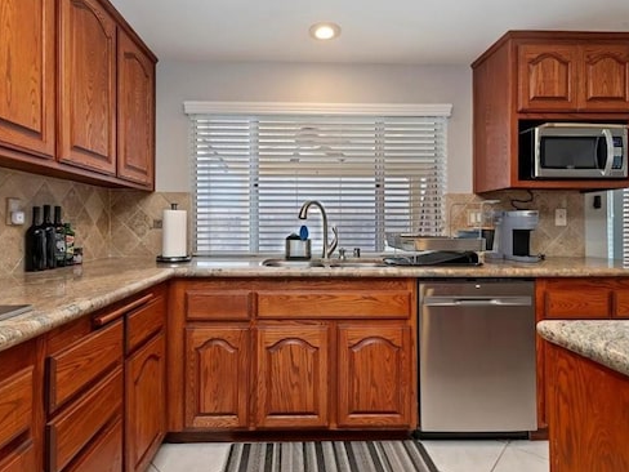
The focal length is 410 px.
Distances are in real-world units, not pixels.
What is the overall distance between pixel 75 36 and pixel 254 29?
954 millimetres

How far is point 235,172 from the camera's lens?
275 centimetres

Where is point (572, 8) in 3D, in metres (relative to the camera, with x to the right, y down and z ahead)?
(1.32, -1.17, 2.11)

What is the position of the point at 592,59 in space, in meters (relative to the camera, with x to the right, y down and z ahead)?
(1.60, -1.02, 2.39)

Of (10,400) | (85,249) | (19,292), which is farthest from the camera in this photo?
(85,249)

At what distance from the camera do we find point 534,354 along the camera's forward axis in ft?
7.06

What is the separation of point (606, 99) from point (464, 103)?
0.79m

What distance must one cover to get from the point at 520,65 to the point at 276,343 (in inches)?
81.5

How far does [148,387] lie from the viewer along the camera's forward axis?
1.77 m

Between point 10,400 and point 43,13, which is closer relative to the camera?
point 10,400

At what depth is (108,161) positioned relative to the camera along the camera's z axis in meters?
2.01

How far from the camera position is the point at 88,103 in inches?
70.0

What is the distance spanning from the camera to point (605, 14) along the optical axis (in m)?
2.18

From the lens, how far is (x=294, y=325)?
2.08 meters

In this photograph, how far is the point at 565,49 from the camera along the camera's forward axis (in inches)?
93.1

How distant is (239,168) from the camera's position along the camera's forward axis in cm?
275

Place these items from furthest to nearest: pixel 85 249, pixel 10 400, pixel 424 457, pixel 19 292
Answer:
pixel 85 249 > pixel 424 457 > pixel 19 292 > pixel 10 400

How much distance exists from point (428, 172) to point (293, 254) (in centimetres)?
111

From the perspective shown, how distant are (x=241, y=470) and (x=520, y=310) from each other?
156cm

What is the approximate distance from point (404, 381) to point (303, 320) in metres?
0.60

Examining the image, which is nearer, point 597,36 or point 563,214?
point 597,36

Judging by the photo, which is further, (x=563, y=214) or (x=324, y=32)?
(x=563, y=214)

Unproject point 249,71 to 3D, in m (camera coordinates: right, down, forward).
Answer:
(-0.44, -1.11, 2.71)
